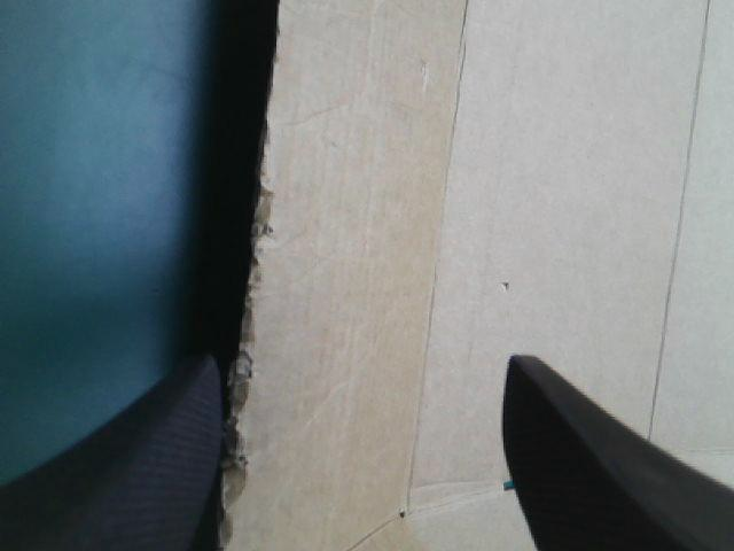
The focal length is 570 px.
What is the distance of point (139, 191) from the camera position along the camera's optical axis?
6.57 inches

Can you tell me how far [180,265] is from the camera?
0.17 m

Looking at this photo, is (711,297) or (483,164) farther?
(711,297)

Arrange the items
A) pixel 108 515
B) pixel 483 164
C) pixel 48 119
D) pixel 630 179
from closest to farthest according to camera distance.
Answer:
pixel 108 515 → pixel 48 119 → pixel 483 164 → pixel 630 179

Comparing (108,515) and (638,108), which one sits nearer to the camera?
(108,515)

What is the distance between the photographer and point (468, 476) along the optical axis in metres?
0.26

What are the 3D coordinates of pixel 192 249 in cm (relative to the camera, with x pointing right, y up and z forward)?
(-5.2, -0.1, 17.3)

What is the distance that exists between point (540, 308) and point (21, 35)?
22.8cm

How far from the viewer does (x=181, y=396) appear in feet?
0.32

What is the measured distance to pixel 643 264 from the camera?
12.33 inches

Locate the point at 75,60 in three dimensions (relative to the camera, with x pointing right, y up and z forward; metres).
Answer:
(-0.078, 0.051, 0.156)

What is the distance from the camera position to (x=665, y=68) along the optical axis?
1.011 feet

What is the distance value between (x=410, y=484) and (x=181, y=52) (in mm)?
183

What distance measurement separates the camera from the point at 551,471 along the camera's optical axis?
95 mm

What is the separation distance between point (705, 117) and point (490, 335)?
0.654 feet

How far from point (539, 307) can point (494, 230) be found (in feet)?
0.16

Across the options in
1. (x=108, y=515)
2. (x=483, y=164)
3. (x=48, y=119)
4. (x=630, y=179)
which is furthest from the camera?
(x=630, y=179)

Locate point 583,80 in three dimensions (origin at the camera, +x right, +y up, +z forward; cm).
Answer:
(10.5, 8.0, 27.3)

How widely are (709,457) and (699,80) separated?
23.8 cm

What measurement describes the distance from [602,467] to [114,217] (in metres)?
0.14

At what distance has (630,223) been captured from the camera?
0.995 ft

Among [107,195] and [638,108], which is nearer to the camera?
[107,195]

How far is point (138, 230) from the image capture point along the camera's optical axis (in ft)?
0.55
